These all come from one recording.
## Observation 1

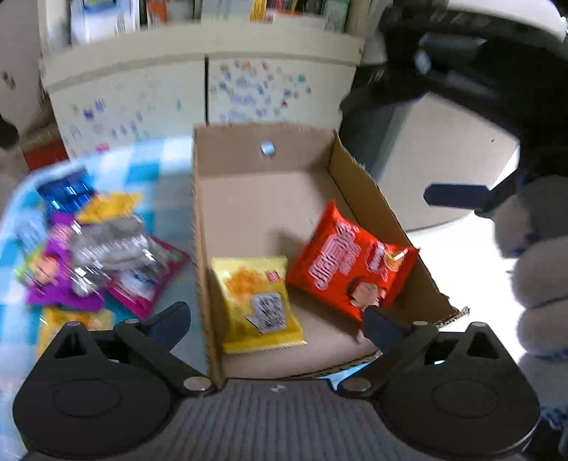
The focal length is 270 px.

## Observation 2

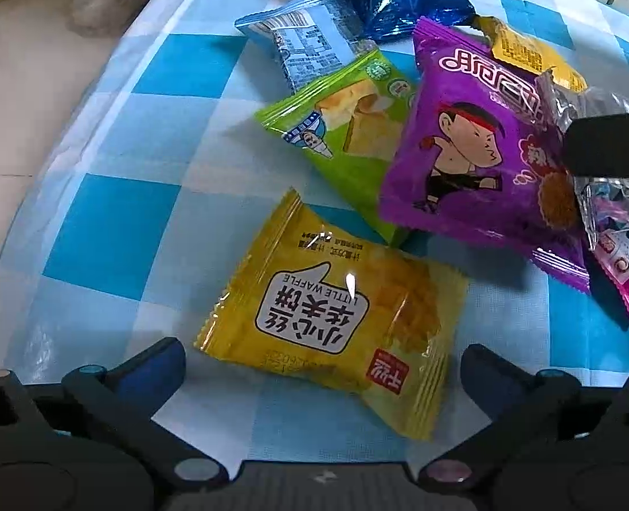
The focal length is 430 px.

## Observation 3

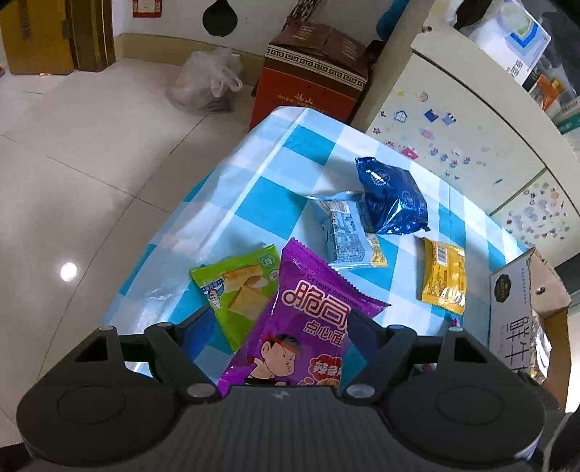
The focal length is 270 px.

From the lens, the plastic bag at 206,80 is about 57cm away.
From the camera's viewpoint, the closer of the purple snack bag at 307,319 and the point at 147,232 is the purple snack bag at 307,319.
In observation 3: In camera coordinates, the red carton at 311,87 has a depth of 47cm.
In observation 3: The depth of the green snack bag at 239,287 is 20cm.
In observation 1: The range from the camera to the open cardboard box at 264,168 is 36cm.
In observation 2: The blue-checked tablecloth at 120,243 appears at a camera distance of 17cm.
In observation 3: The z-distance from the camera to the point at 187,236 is 22cm.
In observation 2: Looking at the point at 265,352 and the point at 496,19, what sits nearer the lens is the point at 265,352.
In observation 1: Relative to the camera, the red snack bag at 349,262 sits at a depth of 23cm.
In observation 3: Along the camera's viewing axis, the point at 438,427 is 4cm out.
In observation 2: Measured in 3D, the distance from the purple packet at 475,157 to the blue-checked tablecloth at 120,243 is 14cm.
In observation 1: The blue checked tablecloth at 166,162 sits 37cm from the camera.
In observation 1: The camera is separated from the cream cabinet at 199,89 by 37cm.
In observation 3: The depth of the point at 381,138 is 34cm.
